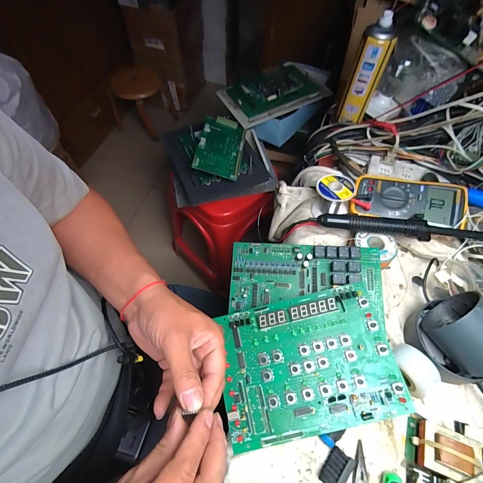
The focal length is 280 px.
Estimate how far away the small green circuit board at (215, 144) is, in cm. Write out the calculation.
Edges: (228, 119), (212, 175)
Actual span: about 15.9 cm
Span in the image = sqrt((228 - 212)^2 + (175 - 119)^2) = 58 px
Distance = focal length * actual span / span in the image = 280 * 15.9 / 58 = 76.8 cm
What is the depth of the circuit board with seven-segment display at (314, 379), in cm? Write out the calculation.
Edges: (223, 394), (392, 352)
Actual span: about 22.1 cm
Span in the image = sqrt((392 - 223)^2 + (394 - 352)^2) = 174 px
Distance = focal length * actual span / span in the image = 280 * 22.1 / 174 = 35.6 cm
